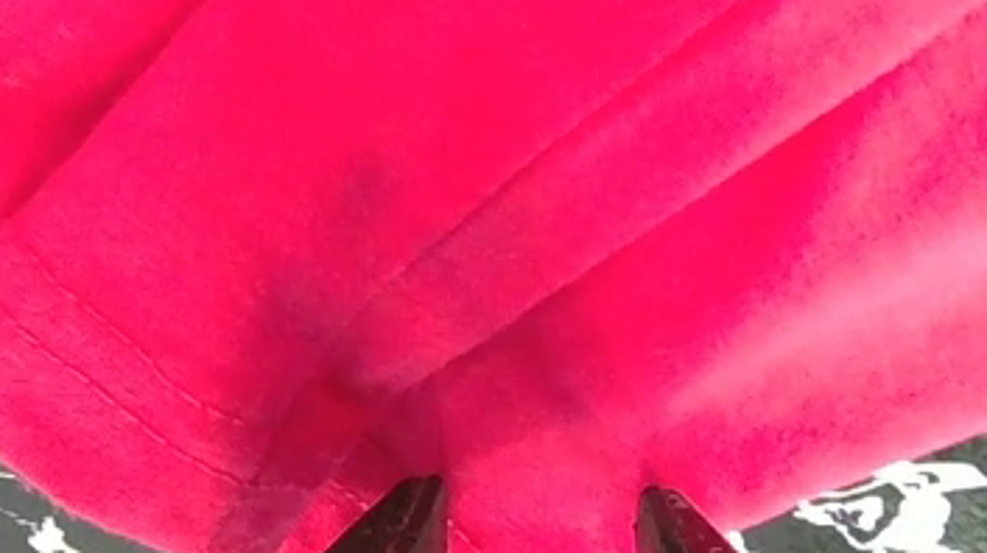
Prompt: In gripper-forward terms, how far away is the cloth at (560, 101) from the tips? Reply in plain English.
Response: That'd be 0.8 cm.

